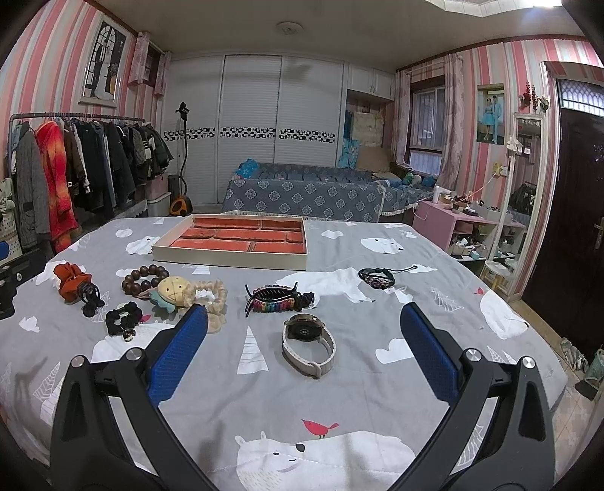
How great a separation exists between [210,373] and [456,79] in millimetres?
3157

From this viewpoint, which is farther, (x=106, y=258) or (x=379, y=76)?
(x=379, y=76)

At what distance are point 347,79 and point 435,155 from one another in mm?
1892

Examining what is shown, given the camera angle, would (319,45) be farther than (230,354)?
Yes

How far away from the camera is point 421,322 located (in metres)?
0.086

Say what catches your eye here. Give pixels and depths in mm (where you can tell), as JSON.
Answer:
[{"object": "pink side table", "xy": [453, 223], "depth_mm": 1550}, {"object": "doll-head hair tie", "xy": [181, 292]}, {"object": "watch", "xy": [308, 342], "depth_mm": 275}, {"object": "orange scrunchie", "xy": [70, 278]}, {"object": "dark cord bracelet", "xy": [377, 277]}, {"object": "wooden bead bracelet", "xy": [145, 279]}]

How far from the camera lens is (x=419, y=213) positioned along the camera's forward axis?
1.938 meters

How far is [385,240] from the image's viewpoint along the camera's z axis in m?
0.608

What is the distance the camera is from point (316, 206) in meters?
1.848

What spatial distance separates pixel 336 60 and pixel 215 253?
4.036 metres

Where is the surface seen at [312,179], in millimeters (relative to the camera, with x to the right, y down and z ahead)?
(139, -813, 3047)

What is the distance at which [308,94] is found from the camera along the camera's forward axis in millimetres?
3224

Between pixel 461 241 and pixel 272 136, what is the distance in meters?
3.028

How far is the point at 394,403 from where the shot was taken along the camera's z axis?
185 mm

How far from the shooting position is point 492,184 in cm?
173.2

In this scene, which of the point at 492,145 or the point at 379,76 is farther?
the point at 379,76

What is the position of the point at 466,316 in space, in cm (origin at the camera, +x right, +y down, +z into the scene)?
(27.9, 12.8, 30.6)

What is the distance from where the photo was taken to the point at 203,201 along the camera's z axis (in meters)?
3.627
